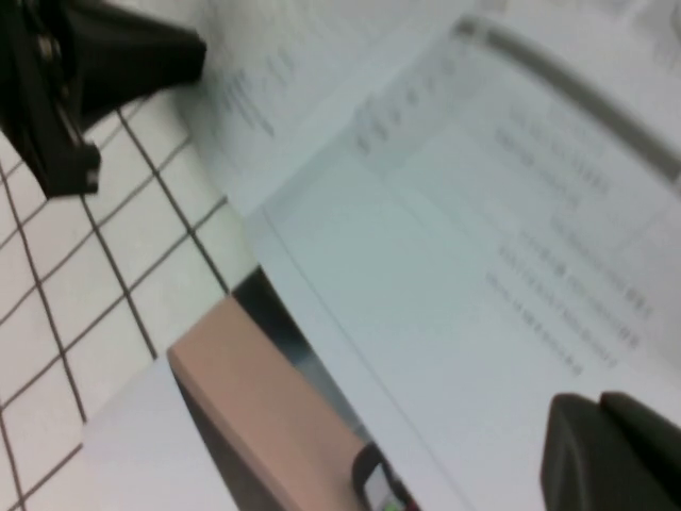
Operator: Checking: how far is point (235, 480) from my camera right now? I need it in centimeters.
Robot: 23.1 cm
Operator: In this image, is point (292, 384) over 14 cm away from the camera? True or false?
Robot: true
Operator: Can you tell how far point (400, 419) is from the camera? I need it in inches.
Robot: 8.1 in
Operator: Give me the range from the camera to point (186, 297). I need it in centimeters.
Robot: 29.1 cm
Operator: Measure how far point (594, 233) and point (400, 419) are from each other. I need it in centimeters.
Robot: 8.3 cm
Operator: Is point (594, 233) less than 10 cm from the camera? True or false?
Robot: false
